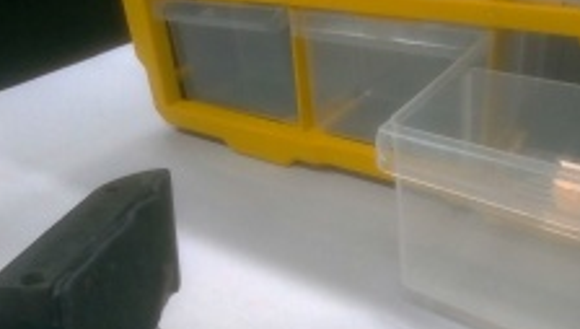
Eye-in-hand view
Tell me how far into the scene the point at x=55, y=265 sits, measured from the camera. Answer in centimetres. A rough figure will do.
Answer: I'd estimate 7 centimetres.
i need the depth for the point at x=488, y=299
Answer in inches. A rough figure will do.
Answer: The depth is 8 inches.
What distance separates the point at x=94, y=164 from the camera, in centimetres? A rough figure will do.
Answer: Approximately 41 centimetres.
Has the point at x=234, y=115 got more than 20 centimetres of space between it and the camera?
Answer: yes
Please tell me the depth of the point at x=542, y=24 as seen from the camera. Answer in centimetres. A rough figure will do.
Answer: About 24 centimetres from the camera.
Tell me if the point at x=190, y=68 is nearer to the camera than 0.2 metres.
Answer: no
